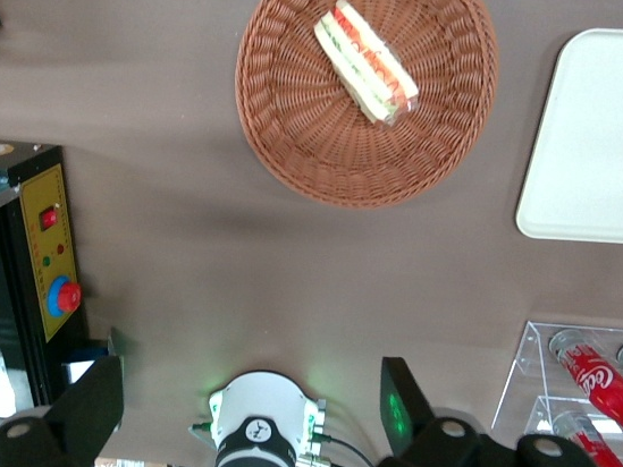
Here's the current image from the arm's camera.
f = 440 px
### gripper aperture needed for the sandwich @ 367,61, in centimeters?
5.4 centimeters

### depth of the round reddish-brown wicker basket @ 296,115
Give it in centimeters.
55.7 centimeters

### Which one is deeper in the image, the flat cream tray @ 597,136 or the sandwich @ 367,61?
The flat cream tray

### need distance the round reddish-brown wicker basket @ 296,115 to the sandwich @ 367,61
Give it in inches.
5.2 inches

